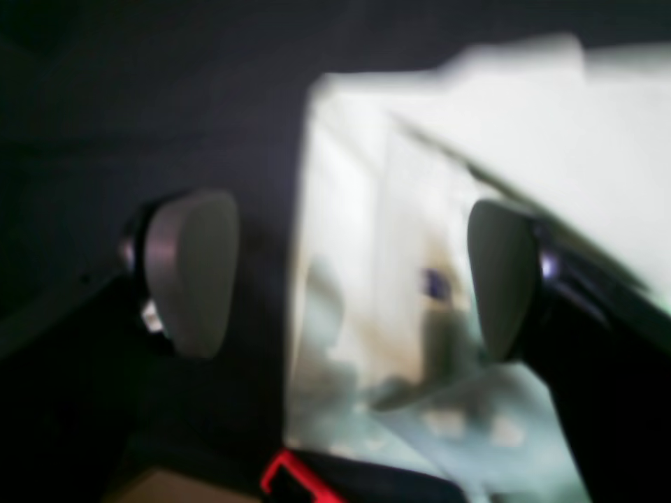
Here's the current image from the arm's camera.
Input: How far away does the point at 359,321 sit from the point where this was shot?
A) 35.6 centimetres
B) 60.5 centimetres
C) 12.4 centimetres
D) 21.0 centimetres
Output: D
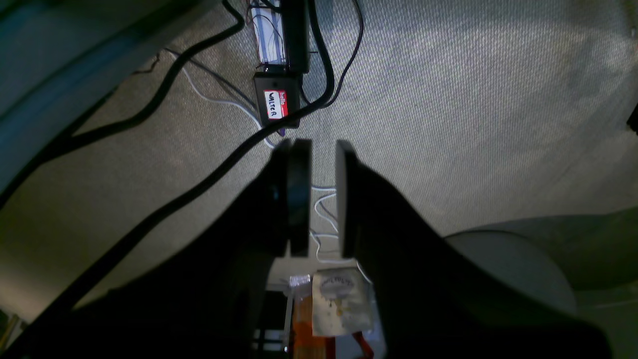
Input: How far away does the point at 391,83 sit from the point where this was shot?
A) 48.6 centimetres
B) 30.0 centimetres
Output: B
